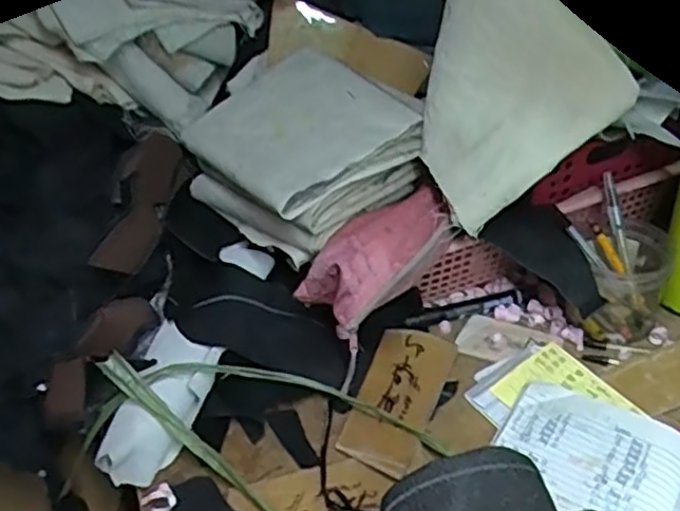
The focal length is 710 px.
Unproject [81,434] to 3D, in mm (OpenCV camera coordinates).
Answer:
(-229, 159, 627)

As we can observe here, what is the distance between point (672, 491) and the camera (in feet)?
1.721

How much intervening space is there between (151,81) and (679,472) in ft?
2.010

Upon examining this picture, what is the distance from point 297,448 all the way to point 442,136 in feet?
0.979

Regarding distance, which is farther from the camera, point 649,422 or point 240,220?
point 240,220

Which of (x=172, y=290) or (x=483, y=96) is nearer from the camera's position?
(x=483, y=96)

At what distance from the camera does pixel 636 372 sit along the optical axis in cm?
63.4

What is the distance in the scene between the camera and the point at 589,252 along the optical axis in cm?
65.4

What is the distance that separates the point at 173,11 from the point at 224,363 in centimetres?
36.4

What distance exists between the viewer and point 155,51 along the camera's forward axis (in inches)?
28.75

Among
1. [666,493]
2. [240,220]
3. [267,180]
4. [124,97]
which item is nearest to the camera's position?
[666,493]

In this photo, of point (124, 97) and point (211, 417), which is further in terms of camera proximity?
point (124, 97)

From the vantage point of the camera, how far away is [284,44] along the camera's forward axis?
0.795 meters

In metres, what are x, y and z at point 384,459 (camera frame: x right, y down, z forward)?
(0.037, 0.169, 0.582)

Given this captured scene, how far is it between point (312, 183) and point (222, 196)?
5.11 inches

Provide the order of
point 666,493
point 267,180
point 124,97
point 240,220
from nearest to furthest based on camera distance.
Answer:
1. point 666,493
2. point 267,180
3. point 240,220
4. point 124,97

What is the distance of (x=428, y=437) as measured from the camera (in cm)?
59.5

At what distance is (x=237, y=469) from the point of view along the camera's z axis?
0.602 m

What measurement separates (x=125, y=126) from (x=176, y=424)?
12.53 inches

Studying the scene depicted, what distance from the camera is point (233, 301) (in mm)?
682

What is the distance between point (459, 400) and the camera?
627 mm

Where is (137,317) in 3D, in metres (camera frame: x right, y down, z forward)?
(-0.193, 0.059, 0.672)

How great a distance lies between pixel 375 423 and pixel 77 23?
0.462 meters
